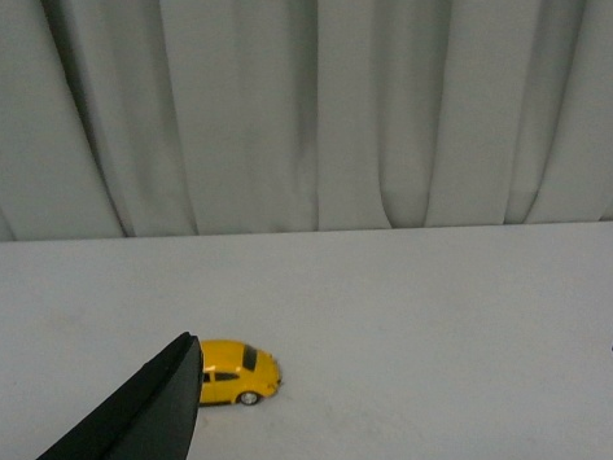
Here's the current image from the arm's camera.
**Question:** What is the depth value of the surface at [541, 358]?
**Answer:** Roughly 43.5 cm

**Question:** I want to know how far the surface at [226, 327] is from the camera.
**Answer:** Roughly 49.8 cm

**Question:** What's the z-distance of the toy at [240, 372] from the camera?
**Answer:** Roughly 38.1 cm

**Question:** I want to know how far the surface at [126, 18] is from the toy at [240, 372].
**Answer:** Roughly 30.4 cm

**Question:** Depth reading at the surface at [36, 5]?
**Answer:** Roughly 43.3 cm

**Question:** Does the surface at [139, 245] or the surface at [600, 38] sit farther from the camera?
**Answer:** The surface at [139, 245]

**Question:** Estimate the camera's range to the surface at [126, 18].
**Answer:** Roughly 43.8 cm

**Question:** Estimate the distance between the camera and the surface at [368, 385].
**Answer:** Roughly 42.3 cm

